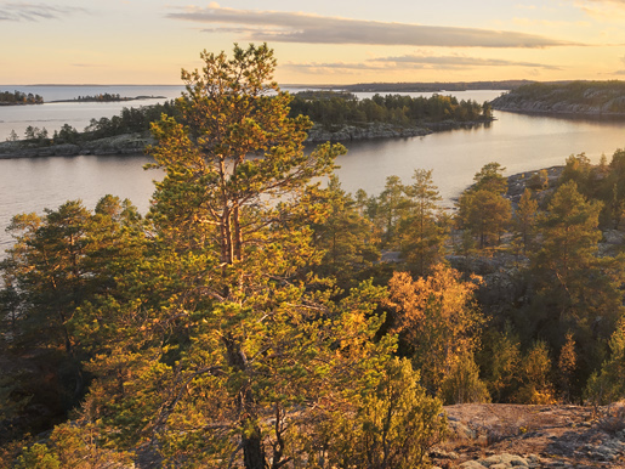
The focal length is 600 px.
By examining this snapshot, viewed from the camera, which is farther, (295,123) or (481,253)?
(481,253)

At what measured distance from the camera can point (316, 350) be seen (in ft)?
41.4

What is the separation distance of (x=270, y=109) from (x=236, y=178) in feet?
4.96

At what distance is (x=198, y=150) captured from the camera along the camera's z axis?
1333cm

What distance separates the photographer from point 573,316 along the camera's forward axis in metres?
38.7

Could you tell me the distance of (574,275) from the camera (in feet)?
130

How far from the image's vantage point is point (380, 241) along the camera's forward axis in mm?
59185

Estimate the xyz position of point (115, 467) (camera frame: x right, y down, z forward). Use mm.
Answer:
(-5044, 6777, 21670)

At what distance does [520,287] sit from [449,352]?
18.7 metres

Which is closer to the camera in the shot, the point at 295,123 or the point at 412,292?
the point at 295,123

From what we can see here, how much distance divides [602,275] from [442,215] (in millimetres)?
21766

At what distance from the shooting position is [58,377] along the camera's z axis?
48.9 metres

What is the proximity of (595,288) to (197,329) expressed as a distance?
108ft

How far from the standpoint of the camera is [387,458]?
12.6 metres

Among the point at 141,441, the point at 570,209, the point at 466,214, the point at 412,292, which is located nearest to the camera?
the point at 141,441

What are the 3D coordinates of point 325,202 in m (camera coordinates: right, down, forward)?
(0.48, -0.67, 13.20)

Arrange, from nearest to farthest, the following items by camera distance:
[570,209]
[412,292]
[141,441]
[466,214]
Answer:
[141,441]
[412,292]
[570,209]
[466,214]

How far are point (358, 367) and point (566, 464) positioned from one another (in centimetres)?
540

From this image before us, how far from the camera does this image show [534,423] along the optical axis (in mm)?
17575

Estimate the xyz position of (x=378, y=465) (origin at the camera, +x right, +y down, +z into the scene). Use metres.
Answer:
(1.51, 4.58, 12.64)

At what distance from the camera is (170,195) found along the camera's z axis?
12816 mm

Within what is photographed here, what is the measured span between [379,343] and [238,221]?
4.15m

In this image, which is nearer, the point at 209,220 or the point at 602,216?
the point at 209,220
